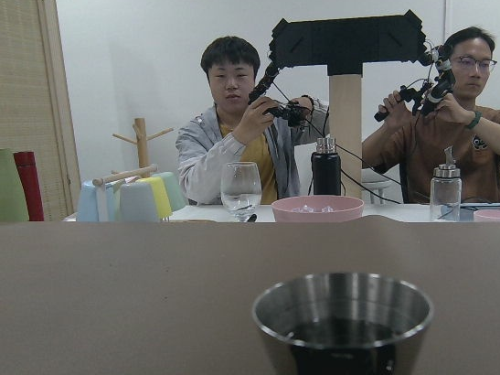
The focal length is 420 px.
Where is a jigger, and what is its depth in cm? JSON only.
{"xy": [342, 333], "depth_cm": 13.2}
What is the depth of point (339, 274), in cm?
13.5
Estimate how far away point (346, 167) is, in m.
1.28
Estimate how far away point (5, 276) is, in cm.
49.2
